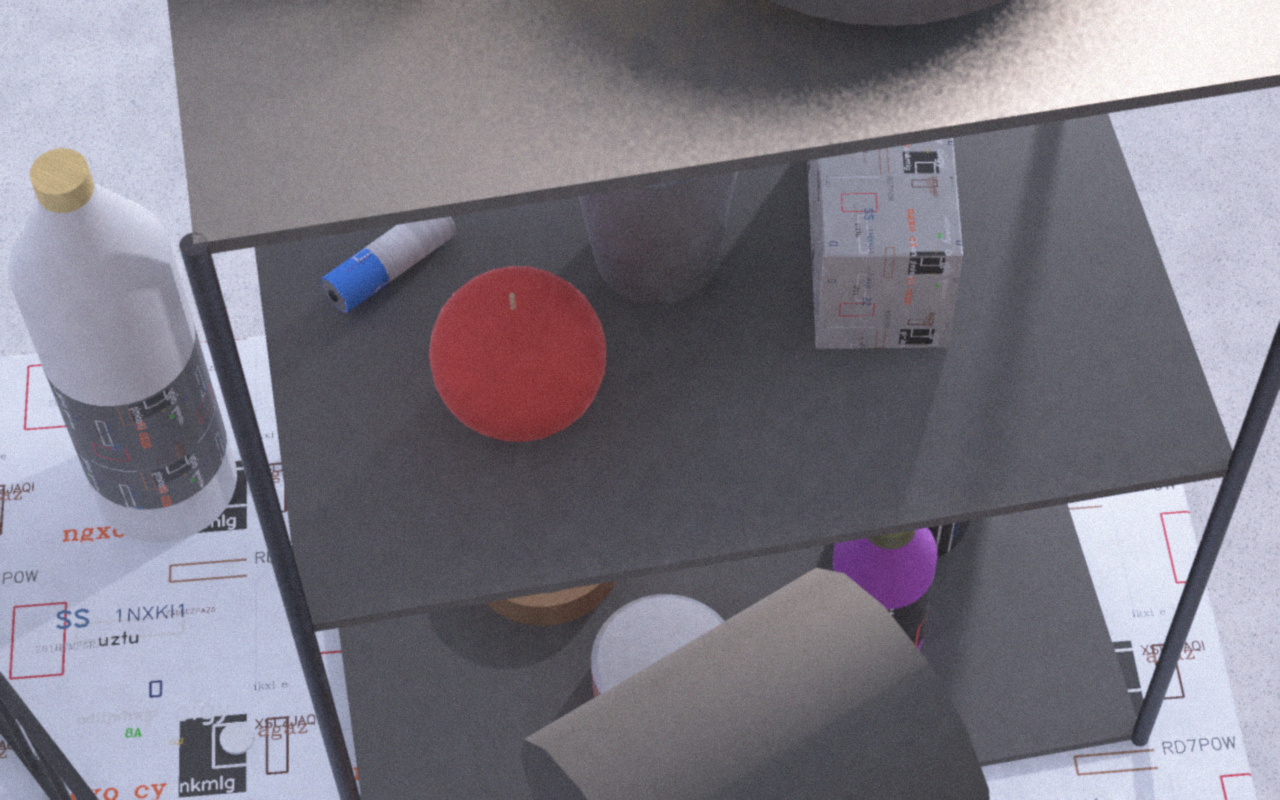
Give me the range from the camera to point (280,370).
[a] 1.21 metres
[b] 2.53 metres
Answer:
[a] 1.21 metres
At what distance from the camera does the box at pixel (885,247) appear?
[a] 2.08 metres
[b] 3.76 metres
[c] 6.81 metres
[d] 1.15 metres
Answer:
[d] 1.15 metres
The battery at pixel (385,260) vs the coin at pixel (237,738): is the first one nearer the camera?
[a] No
[b] Yes
Answer:
[b] Yes
Which is the more distant of the bottle at pixel (121,354) and point (233,53)?
[a] the bottle at pixel (121,354)
[b] point (233,53)
Answer:
[a] the bottle at pixel (121,354)
How far into the scene is point (1064,579), counting from the camera?
[a] 1.48 metres
[b] 0.69 metres
Answer:
[a] 1.48 metres
From this vantage point, how far off is point (989,585)?
[a] 1.48 metres
[b] 2.89 metres
[c] 5.65 metres
[d] 11.04 metres
Answer:
[a] 1.48 metres
